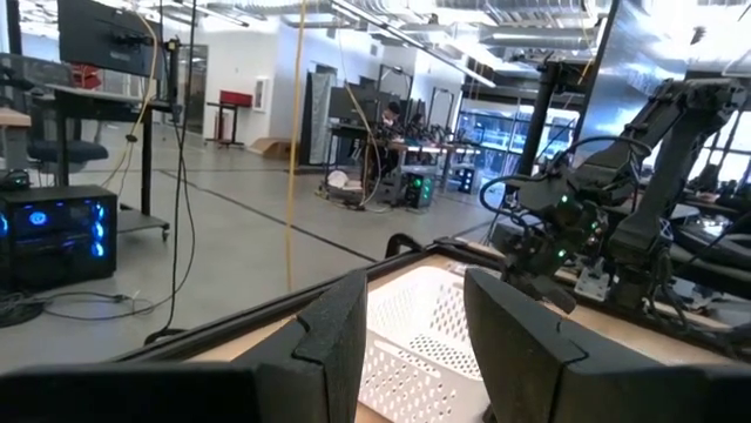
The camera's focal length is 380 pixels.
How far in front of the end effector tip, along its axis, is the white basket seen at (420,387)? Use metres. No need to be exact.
About 0.13 m
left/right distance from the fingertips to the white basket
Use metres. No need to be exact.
Right: 0.02 m
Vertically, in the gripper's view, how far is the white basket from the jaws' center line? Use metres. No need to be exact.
Down: 0.17 m
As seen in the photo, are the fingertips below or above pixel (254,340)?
Above
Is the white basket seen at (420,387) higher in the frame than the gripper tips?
No
